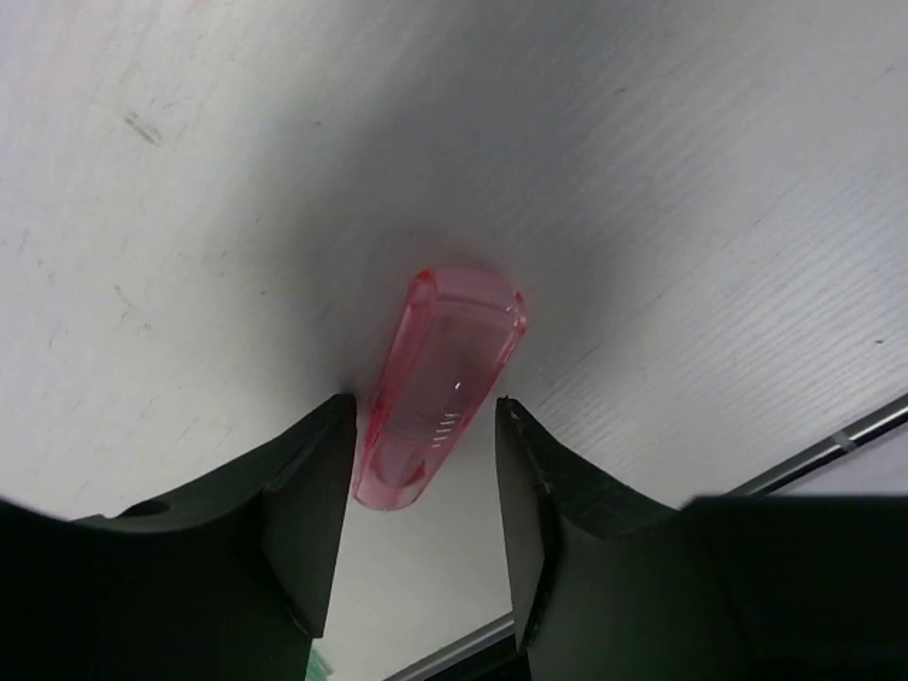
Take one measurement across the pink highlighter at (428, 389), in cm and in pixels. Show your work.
Physical span ≈ 2.6 cm
Endpoints: (382, 375), (479, 406)
Span in pixels = √((479 - 382)² + (406 - 375)²) = 102 px
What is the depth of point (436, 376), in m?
0.132
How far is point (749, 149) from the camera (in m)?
0.109
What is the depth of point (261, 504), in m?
0.079
